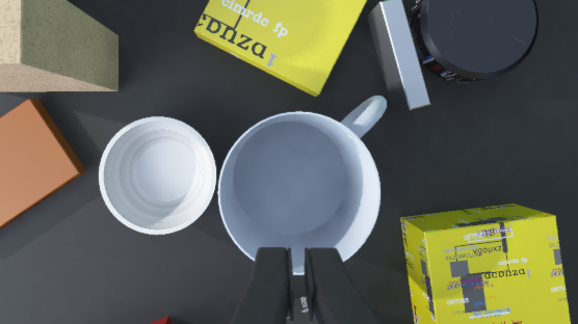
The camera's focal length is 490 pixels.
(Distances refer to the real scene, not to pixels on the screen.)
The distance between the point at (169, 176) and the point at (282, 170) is 8.5 centimeters.
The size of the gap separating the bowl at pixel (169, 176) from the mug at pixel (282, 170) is 0.8 centimeters.
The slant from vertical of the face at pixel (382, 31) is 0 degrees.
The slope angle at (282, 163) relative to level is 0 degrees.
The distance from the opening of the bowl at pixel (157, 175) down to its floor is 3.0 centimeters.
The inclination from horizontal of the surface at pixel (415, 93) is 0 degrees.
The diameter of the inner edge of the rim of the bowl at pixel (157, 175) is 7.5 centimeters.
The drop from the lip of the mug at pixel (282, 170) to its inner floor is 9.2 centimeters.
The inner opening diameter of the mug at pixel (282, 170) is 9.1 centimeters.
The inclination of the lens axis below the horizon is 85 degrees.
